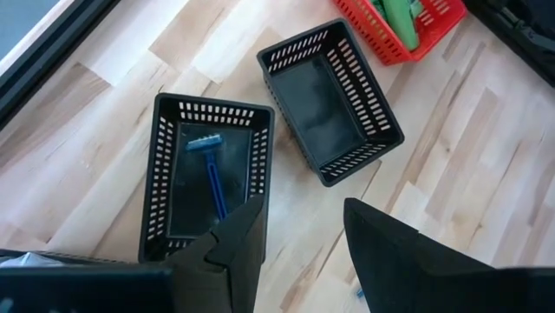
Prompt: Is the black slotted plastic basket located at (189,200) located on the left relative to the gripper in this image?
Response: yes

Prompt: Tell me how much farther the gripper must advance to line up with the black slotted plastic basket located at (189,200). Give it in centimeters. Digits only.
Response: 17.5

